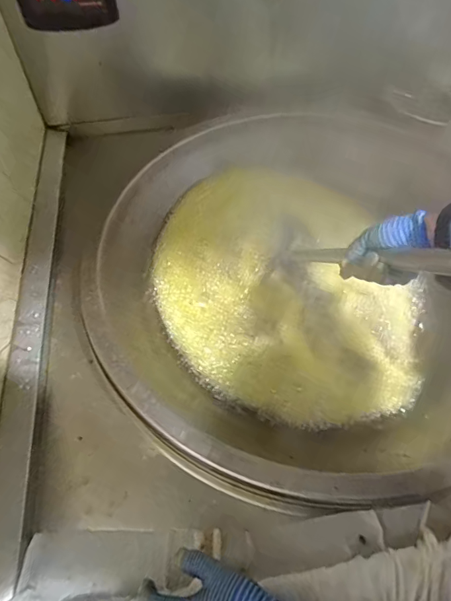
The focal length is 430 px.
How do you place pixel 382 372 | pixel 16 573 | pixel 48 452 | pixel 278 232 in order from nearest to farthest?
pixel 16 573, pixel 48 452, pixel 382 372, pixel 278 232

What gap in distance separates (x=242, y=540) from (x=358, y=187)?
0.72 m

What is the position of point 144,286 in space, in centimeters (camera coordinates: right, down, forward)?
(-15.0, -2.7, 80.7)

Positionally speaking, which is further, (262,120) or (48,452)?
(262,120)

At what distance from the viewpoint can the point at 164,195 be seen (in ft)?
2.80

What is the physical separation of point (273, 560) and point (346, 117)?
0.83 m

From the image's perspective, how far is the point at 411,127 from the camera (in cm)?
88.2

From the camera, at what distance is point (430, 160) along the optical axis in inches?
34.26

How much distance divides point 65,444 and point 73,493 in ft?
0.21

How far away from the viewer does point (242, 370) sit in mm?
744

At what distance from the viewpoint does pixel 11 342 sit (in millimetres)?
631

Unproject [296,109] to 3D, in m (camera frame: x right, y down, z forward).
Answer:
(0.156, -0.421, 0.930)

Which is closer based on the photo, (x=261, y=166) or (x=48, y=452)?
(x=48, y=452)

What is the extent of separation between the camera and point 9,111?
2.438 feet

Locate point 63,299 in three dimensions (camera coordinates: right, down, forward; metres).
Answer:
(-0.273, -0.002, 0.736)

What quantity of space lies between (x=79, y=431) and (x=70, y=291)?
0.25m

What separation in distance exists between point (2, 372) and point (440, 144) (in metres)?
0.89

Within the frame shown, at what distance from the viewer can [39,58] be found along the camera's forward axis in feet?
3.41

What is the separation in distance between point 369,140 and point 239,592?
33.02 inches

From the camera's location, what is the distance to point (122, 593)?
0.50 m

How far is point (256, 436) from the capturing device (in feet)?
2.04

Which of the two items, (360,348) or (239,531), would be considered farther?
(360,348)

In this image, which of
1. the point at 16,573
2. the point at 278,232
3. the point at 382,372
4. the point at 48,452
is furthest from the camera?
the point at 278,232
